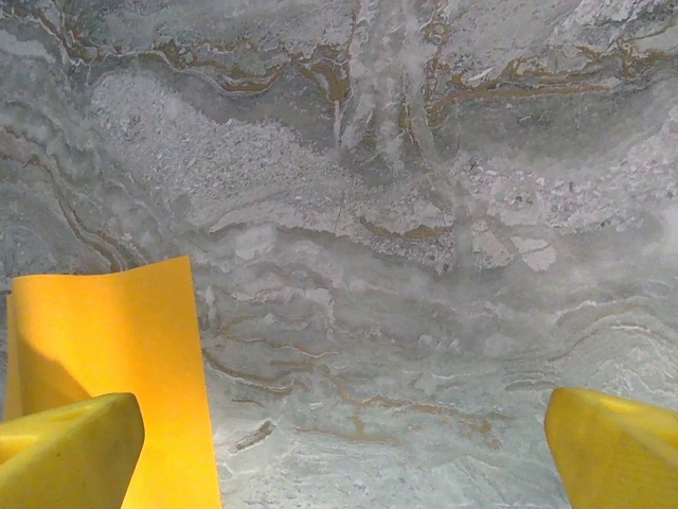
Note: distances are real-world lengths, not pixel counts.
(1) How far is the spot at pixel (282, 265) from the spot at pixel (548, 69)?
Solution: 139 mm
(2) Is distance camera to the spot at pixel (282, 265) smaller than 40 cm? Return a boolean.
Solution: true
